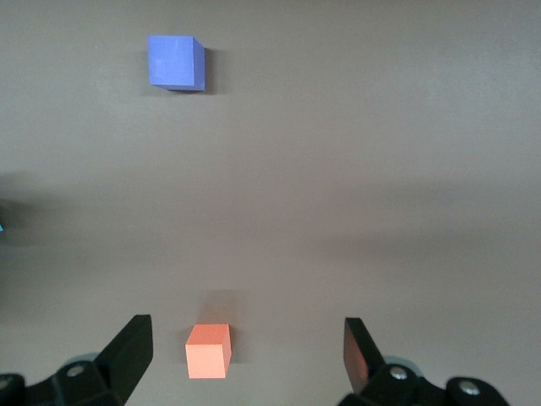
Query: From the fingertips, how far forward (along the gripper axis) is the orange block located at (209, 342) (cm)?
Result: 34.5 cm ahead.
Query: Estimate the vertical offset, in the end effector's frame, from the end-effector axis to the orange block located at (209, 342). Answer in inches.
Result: Go 8.1 in down.
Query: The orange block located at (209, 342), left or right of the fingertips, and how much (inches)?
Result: 3.5 in to the left, more or less.
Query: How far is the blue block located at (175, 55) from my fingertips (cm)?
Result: I estimate 37.9 cm.
